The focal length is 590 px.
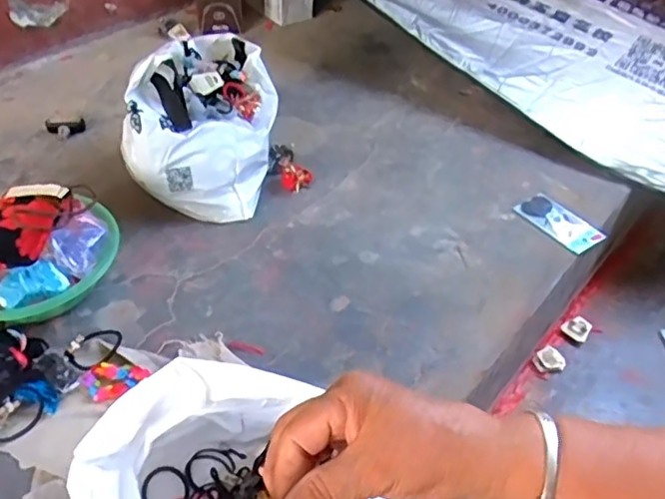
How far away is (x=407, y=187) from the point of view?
107.2cm

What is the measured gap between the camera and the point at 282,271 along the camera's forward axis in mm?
902

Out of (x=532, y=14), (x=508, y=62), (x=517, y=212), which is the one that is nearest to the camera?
(x=517, y=212)

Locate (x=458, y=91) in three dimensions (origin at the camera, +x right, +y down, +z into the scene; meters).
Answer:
(0.286, -0.358, 1.343)

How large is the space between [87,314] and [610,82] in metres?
1.106

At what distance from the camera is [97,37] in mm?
1453

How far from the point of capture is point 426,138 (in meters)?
1.188

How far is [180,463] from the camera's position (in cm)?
65.2

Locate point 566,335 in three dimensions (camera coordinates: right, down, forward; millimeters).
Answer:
(417, 154, 1057)

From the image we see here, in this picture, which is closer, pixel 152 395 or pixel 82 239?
pixel 152 395

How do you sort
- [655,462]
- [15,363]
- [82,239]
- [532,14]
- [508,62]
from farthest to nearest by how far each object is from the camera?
[532,14]
[508,62]
[82,239]
[15,363]
[655,462]

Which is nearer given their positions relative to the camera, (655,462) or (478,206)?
(655,462)

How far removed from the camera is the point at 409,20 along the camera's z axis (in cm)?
131.3

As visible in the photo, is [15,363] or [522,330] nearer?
[15,363]

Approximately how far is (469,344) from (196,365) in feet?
1.272

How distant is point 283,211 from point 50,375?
0.438 m

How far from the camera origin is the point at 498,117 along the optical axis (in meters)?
1.246

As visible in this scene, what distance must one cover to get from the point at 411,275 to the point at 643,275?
0.561 meters

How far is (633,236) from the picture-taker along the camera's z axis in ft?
4.090

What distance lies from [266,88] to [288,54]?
1.586 ft

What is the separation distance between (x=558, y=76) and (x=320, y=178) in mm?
581

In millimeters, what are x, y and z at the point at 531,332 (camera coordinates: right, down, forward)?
(289, 121, 859)

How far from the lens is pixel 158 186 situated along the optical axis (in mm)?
943
